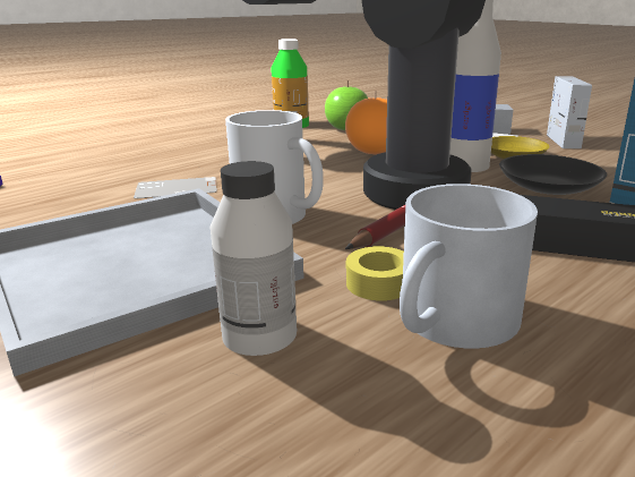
Please estimate how far the marker near <379, 229> lies from the tray near <100, 275>. Measure in meters. Digits only.
0.226
Point <406, 105> is how far from the camera? Measure in meters. Digits only.
0.527
What's the distance from my viewpoint to the mug near <465, 264>? Measure in meters. Digits only.
0.315
What is the direct line distance between point <406, 105> and the mug near <465, 264>? Measure in meters. Digits only.
0.256
Work out how far the marker near <379, 229> is from the camera's viewpoint. Measure in meters. Digits only.
0.475
